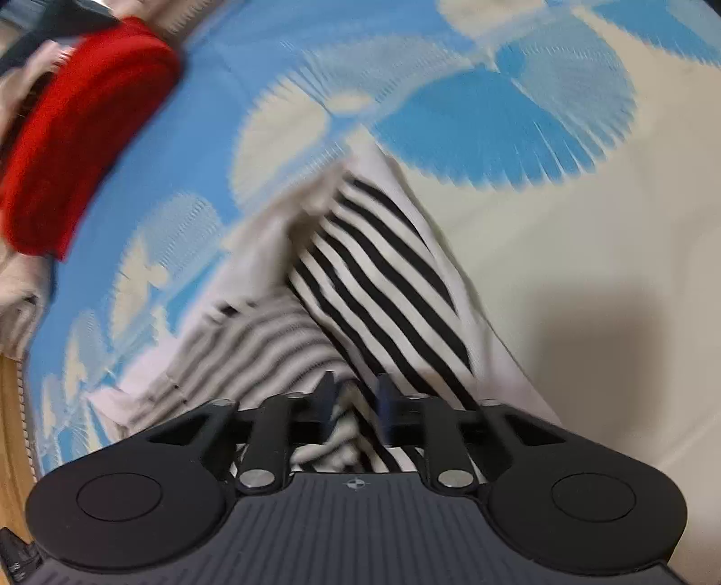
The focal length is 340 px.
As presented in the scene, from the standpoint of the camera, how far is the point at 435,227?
0.228m

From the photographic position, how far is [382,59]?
0.286m

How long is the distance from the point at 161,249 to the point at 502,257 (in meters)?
0.394

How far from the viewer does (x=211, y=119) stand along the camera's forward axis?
0.400 metres

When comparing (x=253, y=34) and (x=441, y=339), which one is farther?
(x=253, y=34)

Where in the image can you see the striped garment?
(382, 288)

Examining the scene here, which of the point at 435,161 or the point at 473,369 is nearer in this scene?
the point at 473,369

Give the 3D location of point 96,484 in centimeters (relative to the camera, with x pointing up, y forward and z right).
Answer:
(-3.6, 4.3, -5.1)

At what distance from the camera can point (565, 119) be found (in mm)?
197

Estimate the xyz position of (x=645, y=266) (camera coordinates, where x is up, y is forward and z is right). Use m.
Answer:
(0.023, 0.157, 0.185)

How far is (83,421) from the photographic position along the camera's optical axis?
1.384ft

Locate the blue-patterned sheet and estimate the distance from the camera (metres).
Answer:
(473, 121), 0.230 metres

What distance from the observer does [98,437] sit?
387 mm

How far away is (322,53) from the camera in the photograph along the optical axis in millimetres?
330

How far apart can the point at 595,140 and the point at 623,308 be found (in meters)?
0.128

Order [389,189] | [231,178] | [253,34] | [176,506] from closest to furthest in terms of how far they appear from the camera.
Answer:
[176,506]
[389,189]
[231,178]
[253,34]

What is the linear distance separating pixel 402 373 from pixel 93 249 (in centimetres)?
65.6

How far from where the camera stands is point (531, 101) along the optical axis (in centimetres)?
21.1

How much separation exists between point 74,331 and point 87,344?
0.103 meters
